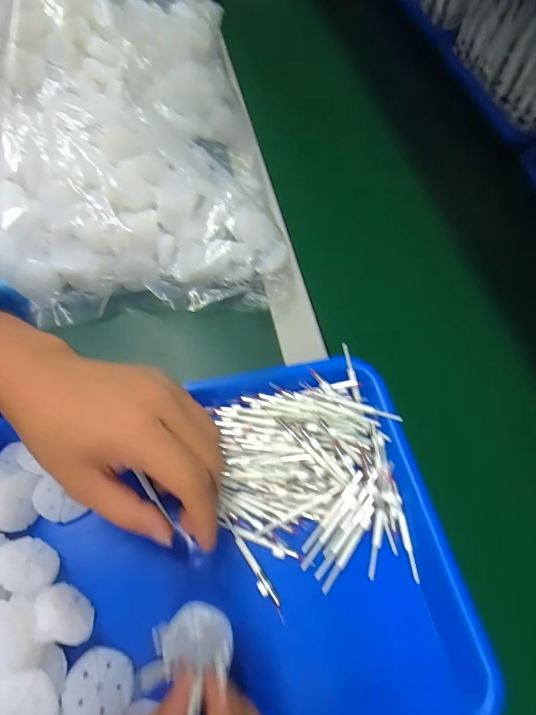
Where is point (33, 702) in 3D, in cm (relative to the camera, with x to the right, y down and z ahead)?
(-12.3, 18.1, 19.2)

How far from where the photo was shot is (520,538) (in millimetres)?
684

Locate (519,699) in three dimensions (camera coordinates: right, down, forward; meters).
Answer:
(0.408, 0.559, 0.624)

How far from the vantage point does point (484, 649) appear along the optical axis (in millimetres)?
232

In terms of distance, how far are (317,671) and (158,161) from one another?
0.445 meters

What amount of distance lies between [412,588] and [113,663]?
0.651 ft

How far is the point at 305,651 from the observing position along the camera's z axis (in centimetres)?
23.8

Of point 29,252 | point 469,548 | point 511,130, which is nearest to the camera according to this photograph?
point 29,252

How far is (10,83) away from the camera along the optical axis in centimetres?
38.7

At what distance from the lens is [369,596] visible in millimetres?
259

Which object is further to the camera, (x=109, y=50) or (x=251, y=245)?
(x=109, y=50)

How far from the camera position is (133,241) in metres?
0.345

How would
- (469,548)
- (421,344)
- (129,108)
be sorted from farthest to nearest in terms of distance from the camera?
(421,344) > (469,548) > (129,108)

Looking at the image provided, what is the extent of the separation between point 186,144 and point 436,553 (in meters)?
0.439

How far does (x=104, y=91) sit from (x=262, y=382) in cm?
36.6

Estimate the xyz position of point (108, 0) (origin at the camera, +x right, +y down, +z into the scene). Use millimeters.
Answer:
(-173, -383, 436)

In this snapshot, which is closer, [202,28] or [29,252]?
[29,252]

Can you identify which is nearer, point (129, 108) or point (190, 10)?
point (129, 108)

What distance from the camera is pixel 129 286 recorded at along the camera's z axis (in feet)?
1.187

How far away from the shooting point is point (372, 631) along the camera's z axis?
248mm

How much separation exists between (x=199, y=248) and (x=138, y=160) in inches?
4.70

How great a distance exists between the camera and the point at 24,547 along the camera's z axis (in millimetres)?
242

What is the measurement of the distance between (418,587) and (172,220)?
1.202ft
